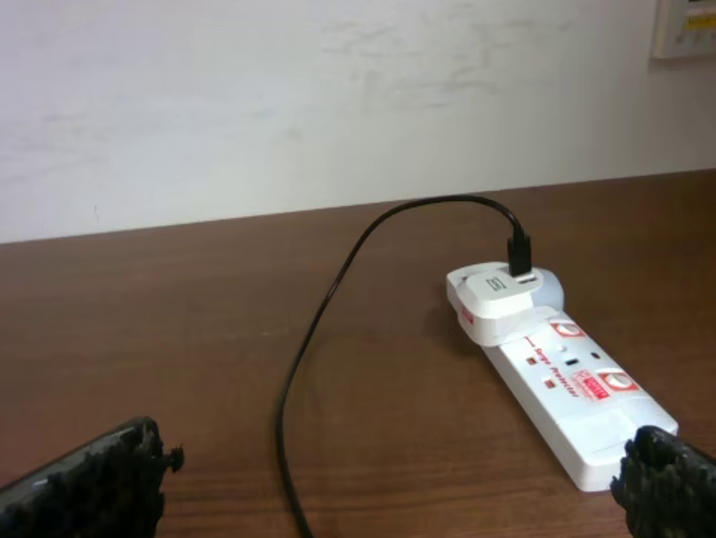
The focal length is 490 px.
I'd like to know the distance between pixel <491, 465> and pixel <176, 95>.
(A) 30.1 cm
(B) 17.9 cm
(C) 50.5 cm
C
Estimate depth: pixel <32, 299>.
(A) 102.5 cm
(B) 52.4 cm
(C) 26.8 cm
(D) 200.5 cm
B
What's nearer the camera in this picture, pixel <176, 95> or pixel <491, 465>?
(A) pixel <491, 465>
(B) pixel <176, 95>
A
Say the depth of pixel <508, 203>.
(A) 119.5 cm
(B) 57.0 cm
B
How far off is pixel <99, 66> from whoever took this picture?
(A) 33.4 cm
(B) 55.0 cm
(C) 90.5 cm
B
